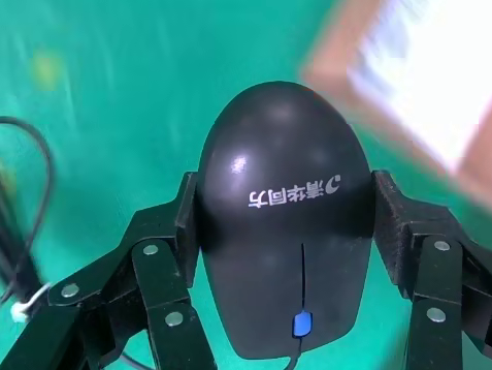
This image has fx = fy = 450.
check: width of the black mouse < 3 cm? no
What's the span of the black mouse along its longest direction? In the real world, the longest dimension of the black mouse is about 9.2 cm.
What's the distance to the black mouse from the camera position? The distance from the camera to the black mouse is 13.5 cm.
